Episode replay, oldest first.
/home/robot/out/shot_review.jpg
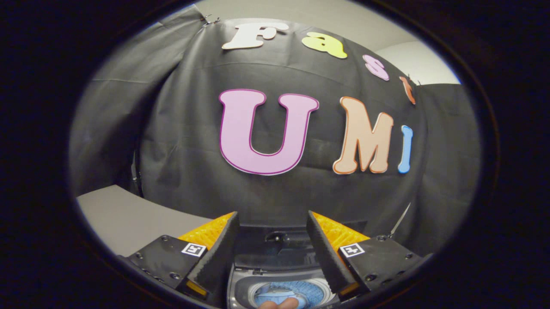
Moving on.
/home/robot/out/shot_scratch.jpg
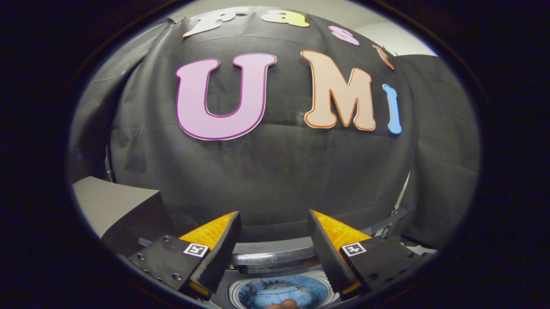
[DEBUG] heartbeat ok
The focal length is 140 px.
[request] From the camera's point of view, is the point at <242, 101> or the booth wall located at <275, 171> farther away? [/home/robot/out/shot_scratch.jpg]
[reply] the booth wall located at <275, 171>
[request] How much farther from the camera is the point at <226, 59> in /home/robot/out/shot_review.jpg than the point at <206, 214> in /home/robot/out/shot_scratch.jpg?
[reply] 61 millimeters
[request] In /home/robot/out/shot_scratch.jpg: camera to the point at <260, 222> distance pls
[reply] 322 millimeters
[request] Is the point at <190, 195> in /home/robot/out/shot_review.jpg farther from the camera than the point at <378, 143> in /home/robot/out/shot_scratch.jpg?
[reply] yes
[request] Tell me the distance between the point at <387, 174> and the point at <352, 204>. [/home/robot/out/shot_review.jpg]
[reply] 227 millimeters
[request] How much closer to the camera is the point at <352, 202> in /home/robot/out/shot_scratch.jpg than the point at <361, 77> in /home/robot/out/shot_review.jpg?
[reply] 59 millimeters
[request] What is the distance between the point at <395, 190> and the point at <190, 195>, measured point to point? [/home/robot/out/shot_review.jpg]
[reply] 913 millimeters
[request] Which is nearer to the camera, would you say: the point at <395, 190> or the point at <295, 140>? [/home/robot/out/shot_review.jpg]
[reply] the point at <295, 140>
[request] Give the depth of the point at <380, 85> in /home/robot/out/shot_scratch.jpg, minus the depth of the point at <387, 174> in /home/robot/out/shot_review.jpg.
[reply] -195 millimeters
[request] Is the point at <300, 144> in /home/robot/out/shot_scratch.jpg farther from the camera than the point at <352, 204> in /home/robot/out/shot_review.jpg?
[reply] no
